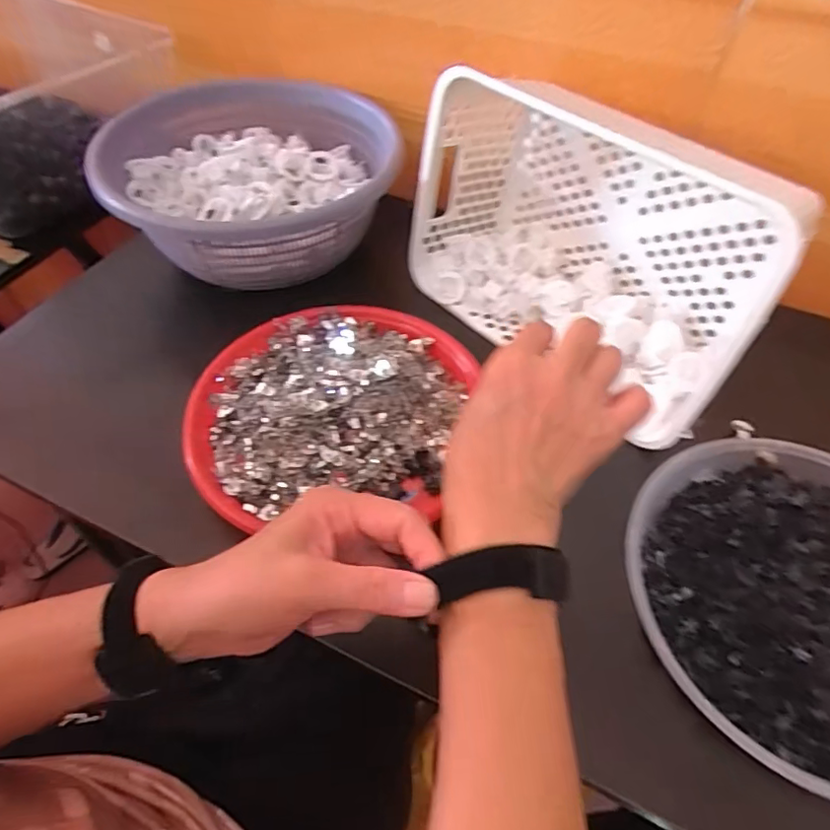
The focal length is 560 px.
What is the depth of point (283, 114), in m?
0.528
